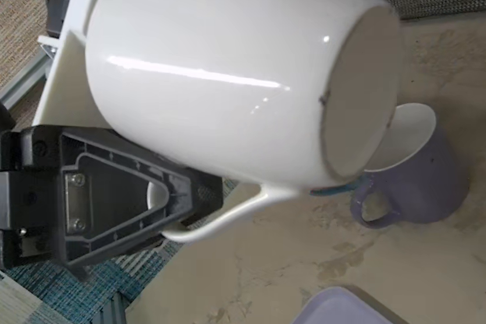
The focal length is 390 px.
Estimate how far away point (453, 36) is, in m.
0.580
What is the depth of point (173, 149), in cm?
15.1
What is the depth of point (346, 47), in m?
0.105
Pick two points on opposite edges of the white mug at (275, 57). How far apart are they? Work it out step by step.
Physical size ~ 11.0 cm
Opposite edges: (108, 122), (392, 13)
Size in the image = sqrt((392 - 108)**2 + (122 - 13)**2) = 304 px
